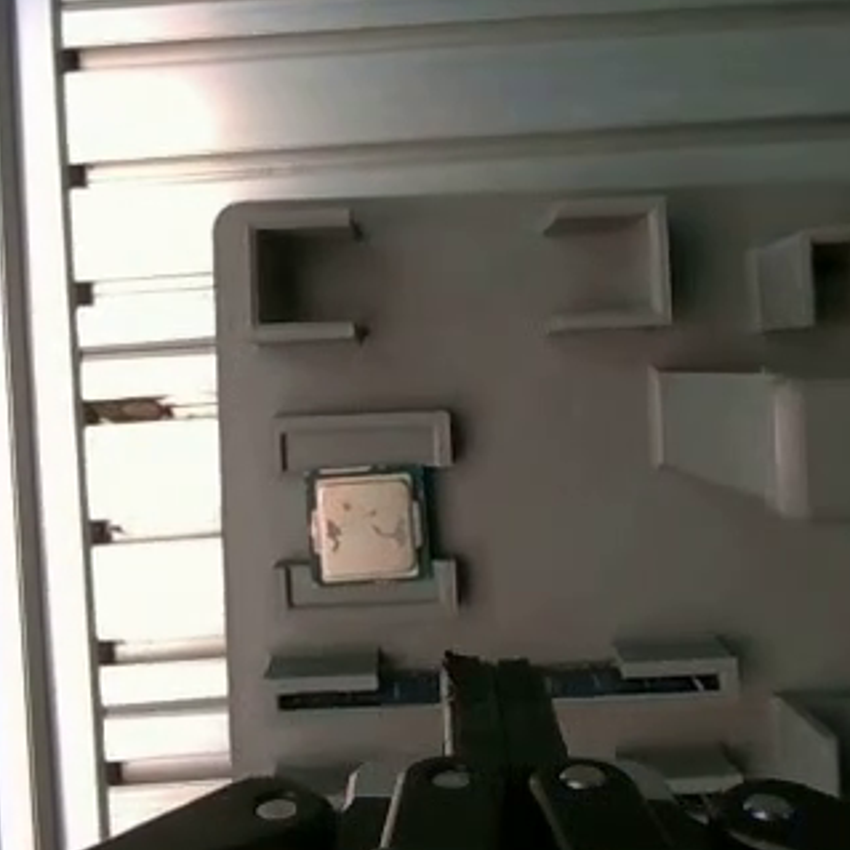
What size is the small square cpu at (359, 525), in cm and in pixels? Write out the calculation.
Real span ≈ 3.6 cm
Endpoints: (309, 528), (424, 522)
Apparent span = √((424 − 309)² + (528 − 522)²) = 115 px
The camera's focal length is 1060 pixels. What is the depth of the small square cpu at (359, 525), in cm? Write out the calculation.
Distance from the camera = focal length × real span / apparent span = 1060 × 3.6 / 115 = 33.2 cm
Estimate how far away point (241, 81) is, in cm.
35.7
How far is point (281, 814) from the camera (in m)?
0.108
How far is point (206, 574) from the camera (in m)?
0.351
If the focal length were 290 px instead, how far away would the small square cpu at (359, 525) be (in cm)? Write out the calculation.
Distance from the camera = focal length × real span / apparent span = 290 × 3.6 / 115 = 9.1 cm
